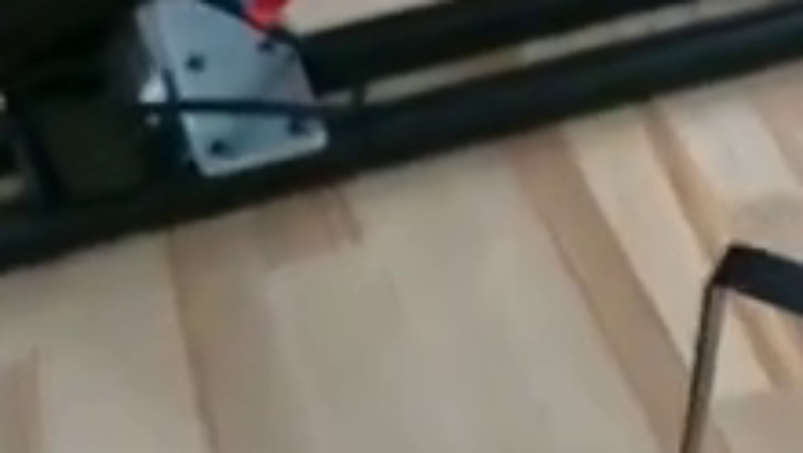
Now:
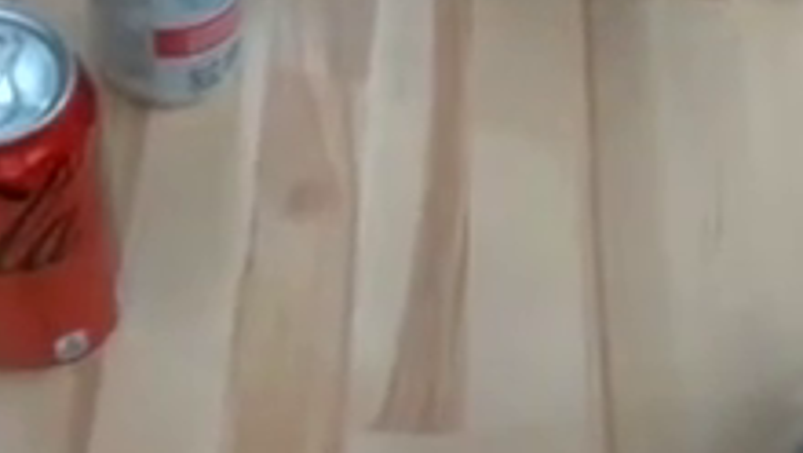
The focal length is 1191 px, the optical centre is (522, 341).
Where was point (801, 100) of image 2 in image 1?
[485, 332]
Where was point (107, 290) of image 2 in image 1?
out of view
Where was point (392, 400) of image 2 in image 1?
out of view
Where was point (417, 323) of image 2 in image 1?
out of view
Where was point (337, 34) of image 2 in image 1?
out of view
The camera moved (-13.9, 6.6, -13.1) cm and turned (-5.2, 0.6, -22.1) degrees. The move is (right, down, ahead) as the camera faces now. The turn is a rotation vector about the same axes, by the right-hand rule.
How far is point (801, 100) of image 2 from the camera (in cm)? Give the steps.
Same point in image 1: (485, 332)
Lens distortion: small
Without the rotation = (485, 332) rotated by (5.2, -0.6, 22.1) degrees = (499, 210)
Shift in x = 499 - 801 = -302 px
Pixels from centre = 499 - 522 = -23 px
Depth = (focal length · move right - pixels from centre · move ahead) / shift = (1191 · (-13.9) - (-23) · (-13.1)) / (-302) = (-16554.9 - 301.3) / (-302) = -16856.2 / (-302) = 55.8 cm
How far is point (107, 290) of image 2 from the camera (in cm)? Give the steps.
Same point in image 1: out of view, so can't triangulate
Estimated depth ≈ 40.1 cm
